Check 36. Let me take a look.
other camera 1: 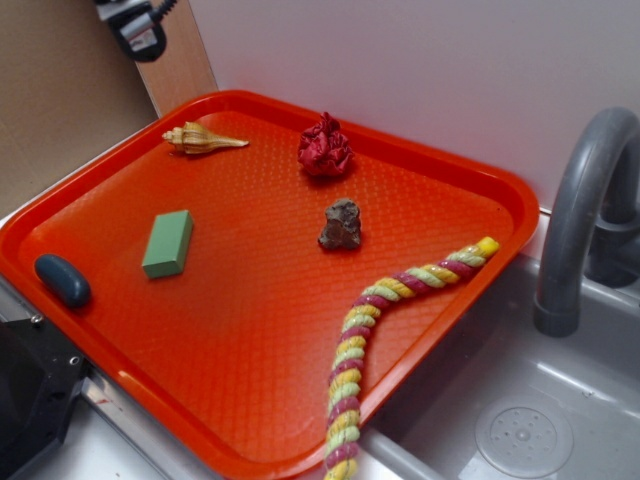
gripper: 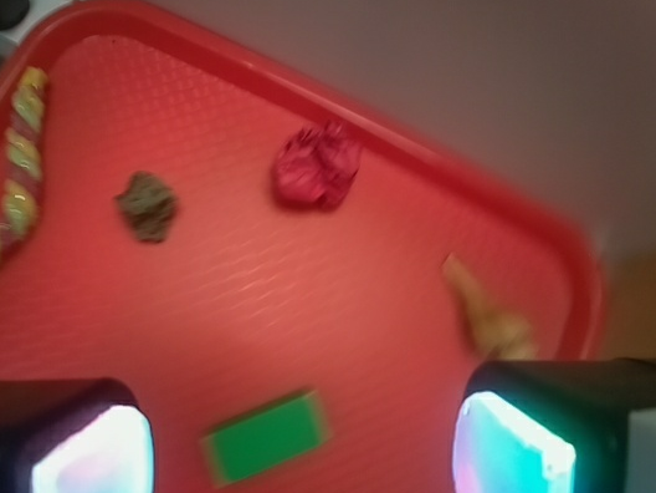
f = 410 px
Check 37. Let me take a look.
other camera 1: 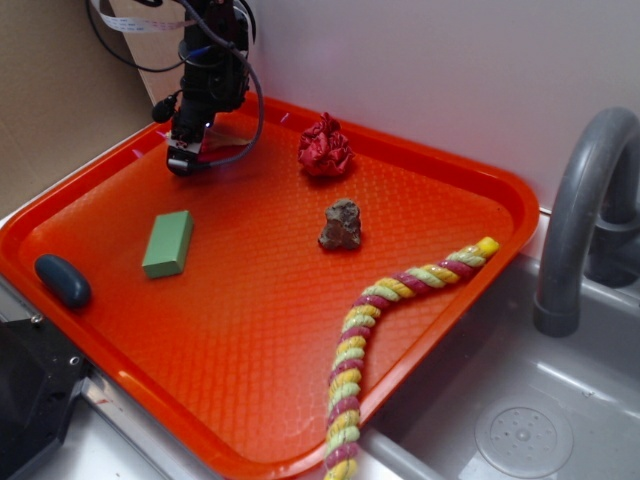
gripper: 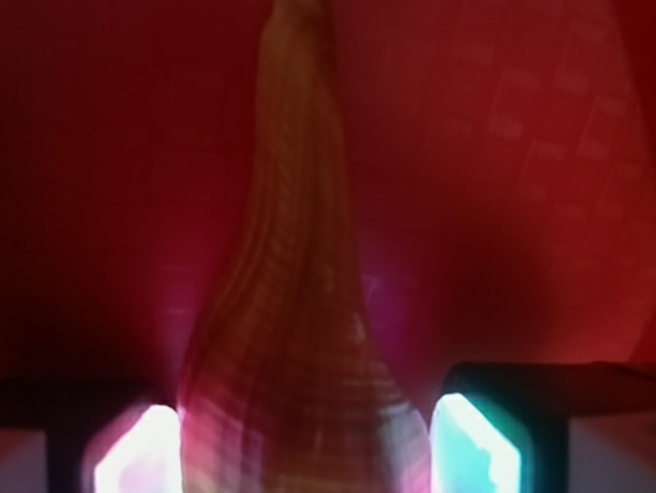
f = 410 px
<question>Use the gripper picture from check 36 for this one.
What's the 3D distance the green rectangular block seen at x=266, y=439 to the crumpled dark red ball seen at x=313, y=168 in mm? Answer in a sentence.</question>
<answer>The straight-line distance between the green rectangular block seen at x=266, y=439 and the crumpled dark red ball seen at x=313, y=168 is 171 millimetres.</answer>
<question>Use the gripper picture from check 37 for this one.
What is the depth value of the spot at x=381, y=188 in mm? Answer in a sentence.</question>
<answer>Seen from the camera, the spot at x=381, y=188 lies at a depth of 78 millimetres.</answer>
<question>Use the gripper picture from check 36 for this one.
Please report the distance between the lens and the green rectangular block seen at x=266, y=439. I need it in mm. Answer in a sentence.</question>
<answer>The green rectangular block seen at x=266, y=439 has a depth from the camera of 238 millimetres.</answer>
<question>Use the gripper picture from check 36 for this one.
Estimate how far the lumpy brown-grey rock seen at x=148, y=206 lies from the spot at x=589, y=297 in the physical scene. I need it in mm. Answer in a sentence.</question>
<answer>A string stretched from the spot at x=589, y=297 to the lumpy brown-grey rock seen at x=148, y=206 would measure 325 millimetres.</answer>
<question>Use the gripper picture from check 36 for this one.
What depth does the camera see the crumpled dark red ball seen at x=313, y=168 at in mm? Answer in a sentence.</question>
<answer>The depth at the crumpled dark red ball seen at x=313, y=168 is 272 millimetres.</answer>
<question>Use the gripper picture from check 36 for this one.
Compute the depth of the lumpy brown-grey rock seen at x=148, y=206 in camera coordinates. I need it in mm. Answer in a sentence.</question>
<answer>The picture puts the lumpy brown-grey rock seen at x=148, y=206 at a depth of 242 millimetres.</answer>
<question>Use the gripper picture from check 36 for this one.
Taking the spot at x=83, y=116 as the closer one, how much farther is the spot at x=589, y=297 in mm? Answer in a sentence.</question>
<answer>The extra depth of the spot at x=589, y=297 over the spot at x=83, y=116 is 71 millimetres.</answer>
